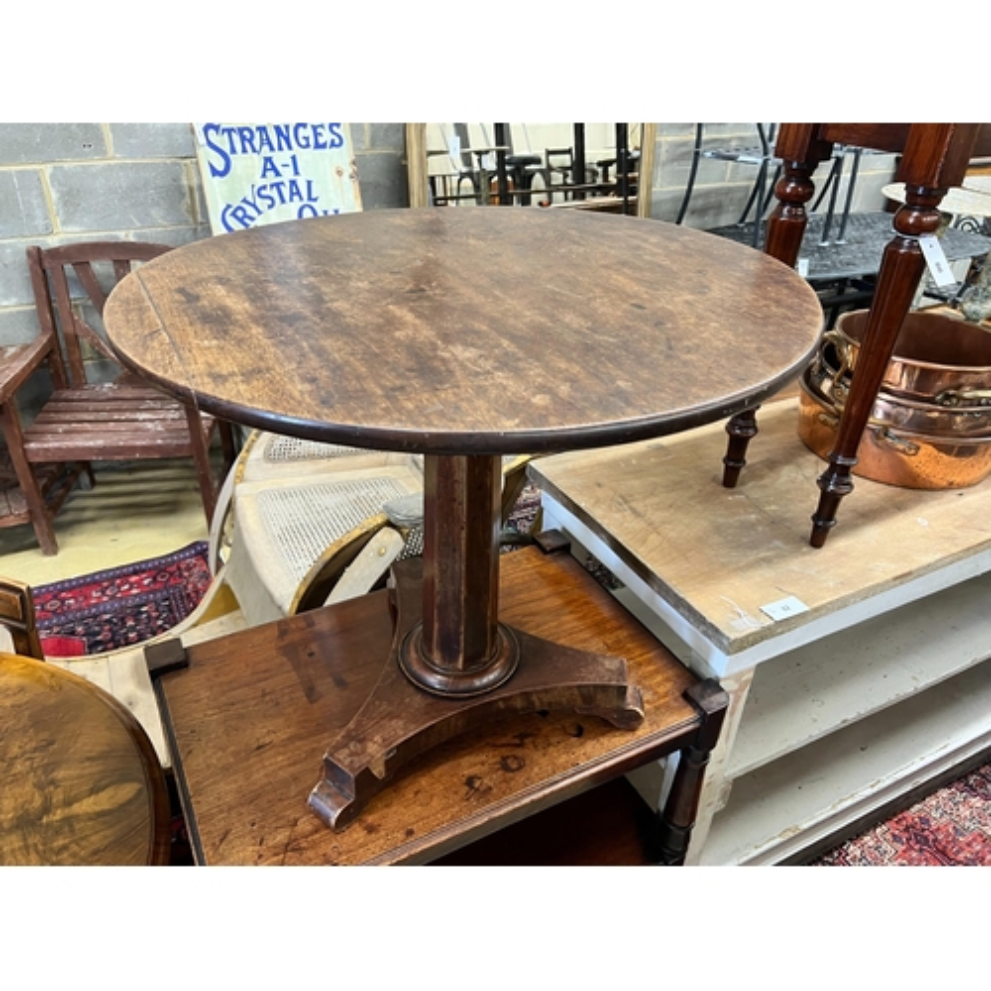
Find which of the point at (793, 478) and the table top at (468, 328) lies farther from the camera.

the point at (793, 478)

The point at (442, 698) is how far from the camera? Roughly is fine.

approximately 163 centimeters

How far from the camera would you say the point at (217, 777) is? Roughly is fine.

approximately 156 centimeters

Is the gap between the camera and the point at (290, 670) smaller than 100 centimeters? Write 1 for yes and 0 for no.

0

